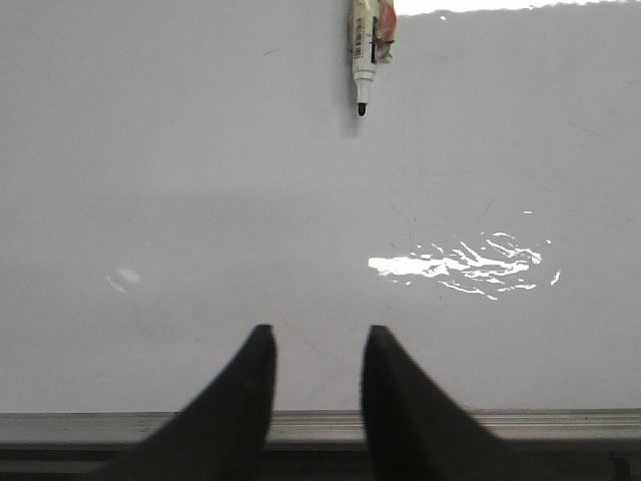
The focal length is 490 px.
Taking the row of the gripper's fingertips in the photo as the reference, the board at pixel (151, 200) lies above it.
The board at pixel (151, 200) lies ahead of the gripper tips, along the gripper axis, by 215 millimeters.
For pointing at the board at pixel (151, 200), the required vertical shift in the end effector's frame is down.
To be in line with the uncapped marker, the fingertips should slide 33 millimeters to the right.
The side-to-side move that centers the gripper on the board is 108 millimeters to the left.
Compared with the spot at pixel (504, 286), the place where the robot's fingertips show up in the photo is lower.
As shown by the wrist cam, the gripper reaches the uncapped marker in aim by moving up.
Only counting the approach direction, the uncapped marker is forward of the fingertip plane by 217 millimeters.
